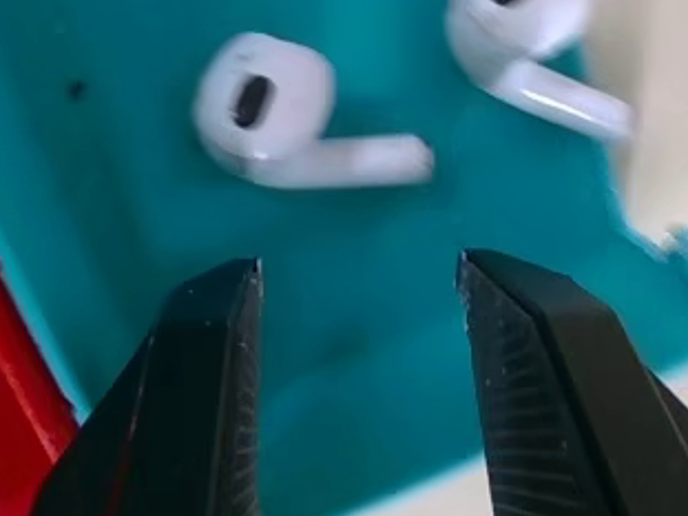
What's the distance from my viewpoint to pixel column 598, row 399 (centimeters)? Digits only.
6.8
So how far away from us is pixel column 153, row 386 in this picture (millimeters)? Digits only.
70
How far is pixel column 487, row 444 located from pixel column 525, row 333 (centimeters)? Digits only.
1.9
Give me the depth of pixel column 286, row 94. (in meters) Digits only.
0.113
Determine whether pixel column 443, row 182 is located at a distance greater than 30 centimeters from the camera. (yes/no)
No
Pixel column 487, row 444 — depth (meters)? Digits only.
0.091
